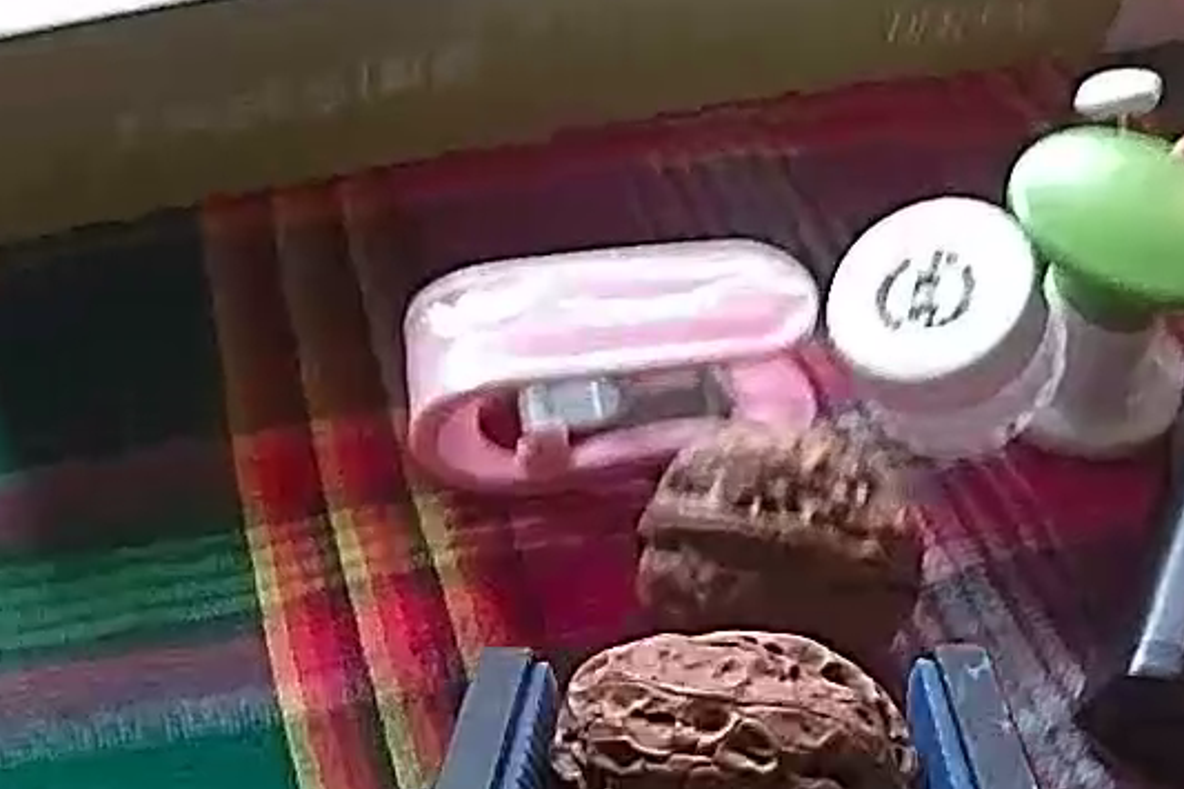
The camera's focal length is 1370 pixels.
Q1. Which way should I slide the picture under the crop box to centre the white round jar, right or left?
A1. left

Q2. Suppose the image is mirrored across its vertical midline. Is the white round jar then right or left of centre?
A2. left

